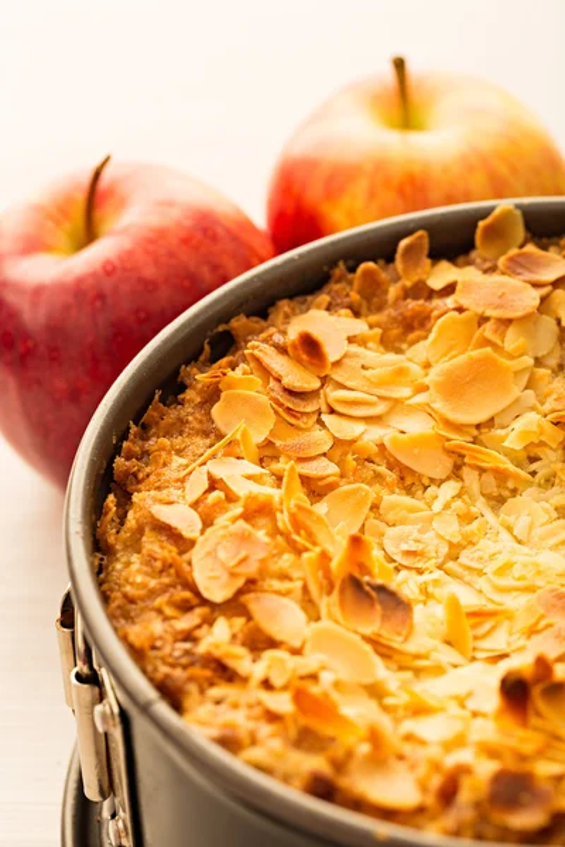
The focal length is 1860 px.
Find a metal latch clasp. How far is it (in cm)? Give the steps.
Pixel: (96, 727)
Endpoints: (65, 592), (125, 846)
Apparent span = √((125 − 65)² + (846 − 592)²) = 261 px
Actual span ≈ 4.5 cm
Distance = focal length × actual span / apparent span = 1860 × 4.5 / 261 = 32.1 cm
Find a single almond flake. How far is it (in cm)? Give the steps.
Pixel: (472, 387)
Endpoints: (430, 397), (513, 377)
Apparent span = √((513 − 430)² + (397 − 377)²) = 85 px
Actual span ≈ 1.7 cm
Distance = focal length × actual span / apparent span = 1860 × 1.7 / 85 = 37.2 cm
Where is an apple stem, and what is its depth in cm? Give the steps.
Pixel: (92, 202)
Endpoints: (85, 246), (103, 158)
Apparent span = √((103 − 85)² + (246 − 158)²) = 90 px
Actual span ≈ 2.1 cm
Distance = focal length × actual span / apparent span = 1860 × 2.1 / 90 = 43.4 cm
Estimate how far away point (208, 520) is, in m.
0.33
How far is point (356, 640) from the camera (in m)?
0.31
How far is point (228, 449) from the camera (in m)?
0.35
